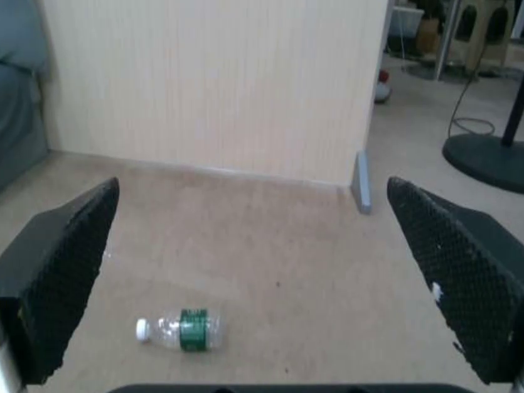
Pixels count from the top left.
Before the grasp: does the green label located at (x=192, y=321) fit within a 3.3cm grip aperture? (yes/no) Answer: No.
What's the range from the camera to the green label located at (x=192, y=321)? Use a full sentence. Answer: From the viewpoint of this photo, the green label located at (x=192, y=321) is 63.0cm away.
